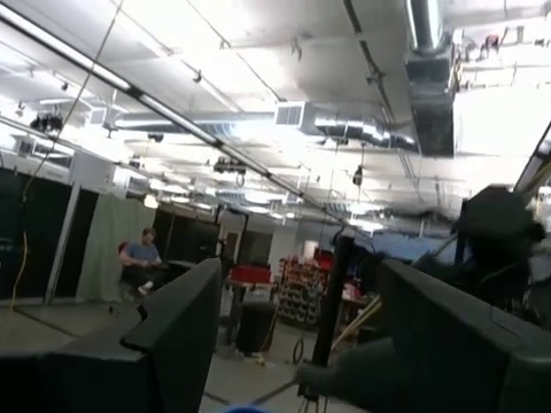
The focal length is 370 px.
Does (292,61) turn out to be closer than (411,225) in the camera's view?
Yes

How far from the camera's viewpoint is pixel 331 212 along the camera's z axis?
5219 mm

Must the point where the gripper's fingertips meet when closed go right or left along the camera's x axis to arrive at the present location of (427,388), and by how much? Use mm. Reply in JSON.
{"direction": "right", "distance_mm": 25}

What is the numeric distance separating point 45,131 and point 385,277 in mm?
5320

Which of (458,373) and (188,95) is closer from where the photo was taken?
(458,373)

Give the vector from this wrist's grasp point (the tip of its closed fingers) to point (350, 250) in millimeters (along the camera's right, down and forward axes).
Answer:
(212, 110, 987)

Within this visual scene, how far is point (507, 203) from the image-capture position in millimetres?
387

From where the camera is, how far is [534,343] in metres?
0.061

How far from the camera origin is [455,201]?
498.1cm

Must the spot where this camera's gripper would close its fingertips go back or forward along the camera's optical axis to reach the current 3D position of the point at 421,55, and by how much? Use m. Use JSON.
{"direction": "forward", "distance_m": 2.241}

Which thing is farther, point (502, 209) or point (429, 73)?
point (429, 73)

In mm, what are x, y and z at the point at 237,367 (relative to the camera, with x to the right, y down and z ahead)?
(-370, 1542, 3522)

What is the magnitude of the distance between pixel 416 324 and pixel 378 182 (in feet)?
17.327

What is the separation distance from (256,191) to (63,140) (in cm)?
253.6

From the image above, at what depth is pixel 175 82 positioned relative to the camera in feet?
12.308

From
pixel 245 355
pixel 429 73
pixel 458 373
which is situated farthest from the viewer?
pixel 245 355

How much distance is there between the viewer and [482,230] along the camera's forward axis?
0.384 meters

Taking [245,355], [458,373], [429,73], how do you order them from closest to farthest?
[458,373], [429,73], [245,355]

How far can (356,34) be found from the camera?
2.691 meters

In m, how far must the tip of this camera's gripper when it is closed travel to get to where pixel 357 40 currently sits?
2.969

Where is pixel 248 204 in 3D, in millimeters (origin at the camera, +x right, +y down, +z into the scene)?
(-381, -23, 5210)

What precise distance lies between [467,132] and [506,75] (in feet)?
3.050

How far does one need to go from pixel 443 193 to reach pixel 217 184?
3062 mm

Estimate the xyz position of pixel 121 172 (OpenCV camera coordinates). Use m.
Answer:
(-2.060, -0.451, 4.905)

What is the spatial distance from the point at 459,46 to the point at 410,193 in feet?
9.354

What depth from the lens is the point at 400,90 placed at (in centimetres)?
322.9

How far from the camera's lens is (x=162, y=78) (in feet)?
12.271
